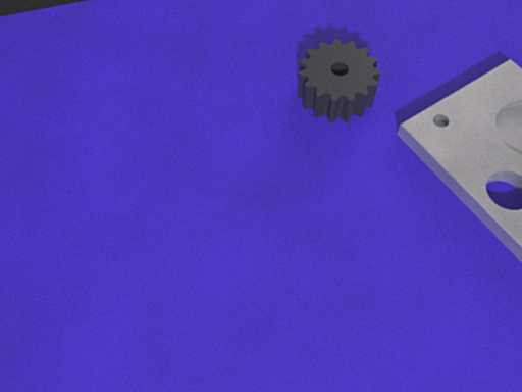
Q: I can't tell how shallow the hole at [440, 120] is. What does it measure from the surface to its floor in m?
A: 0.005
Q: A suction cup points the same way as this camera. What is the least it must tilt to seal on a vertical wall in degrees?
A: 61
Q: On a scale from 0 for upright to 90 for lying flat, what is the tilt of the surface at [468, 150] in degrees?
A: 90
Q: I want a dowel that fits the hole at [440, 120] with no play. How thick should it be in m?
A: 0.008
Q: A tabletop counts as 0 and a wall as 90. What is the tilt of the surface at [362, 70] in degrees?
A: 0
